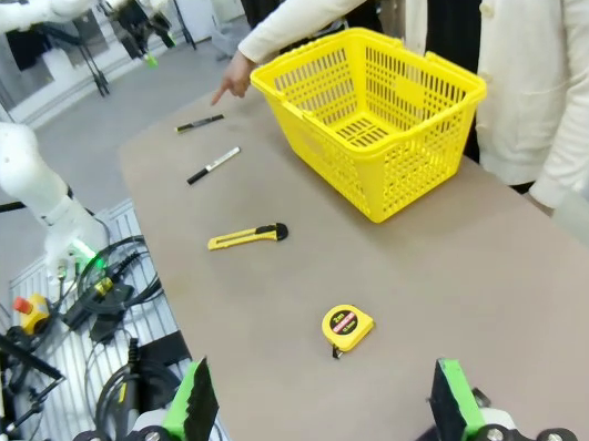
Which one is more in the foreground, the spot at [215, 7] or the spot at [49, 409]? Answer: The spot at [49, 409]
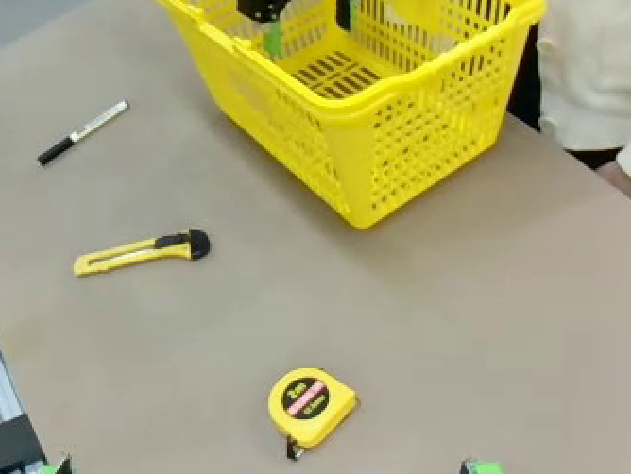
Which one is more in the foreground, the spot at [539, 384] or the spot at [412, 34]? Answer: The spot at [539, 384]
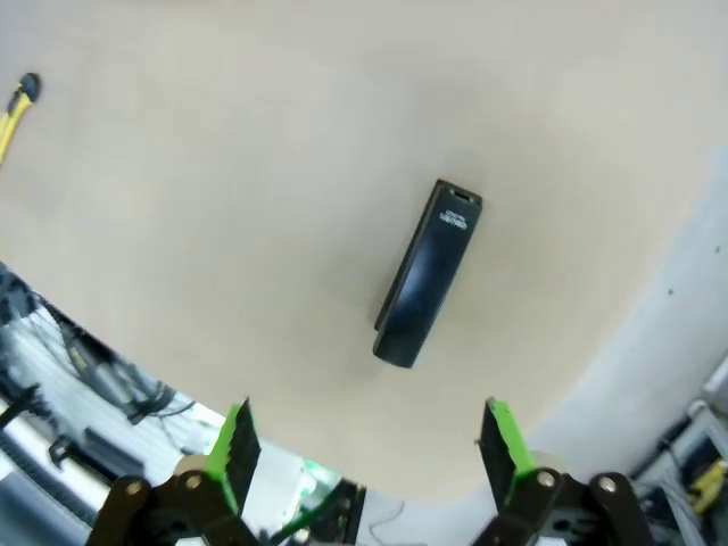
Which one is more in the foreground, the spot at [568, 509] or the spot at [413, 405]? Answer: The spot at [568, 509]
